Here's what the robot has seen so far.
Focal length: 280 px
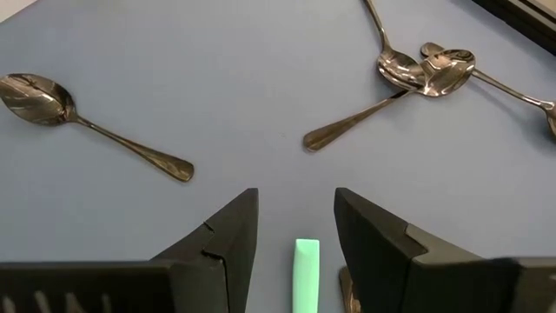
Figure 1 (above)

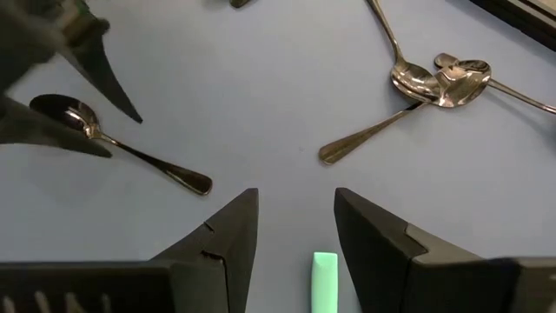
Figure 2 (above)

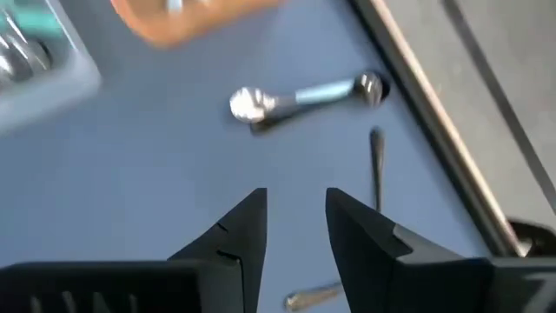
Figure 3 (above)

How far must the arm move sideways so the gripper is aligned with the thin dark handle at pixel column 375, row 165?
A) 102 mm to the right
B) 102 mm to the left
A
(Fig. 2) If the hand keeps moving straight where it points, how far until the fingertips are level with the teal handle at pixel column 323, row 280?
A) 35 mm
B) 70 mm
B
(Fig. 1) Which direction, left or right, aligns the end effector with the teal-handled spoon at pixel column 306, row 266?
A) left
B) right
B
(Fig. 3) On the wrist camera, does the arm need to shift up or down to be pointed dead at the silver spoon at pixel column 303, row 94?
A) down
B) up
B
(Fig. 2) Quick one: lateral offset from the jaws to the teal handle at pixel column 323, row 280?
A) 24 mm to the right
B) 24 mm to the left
A
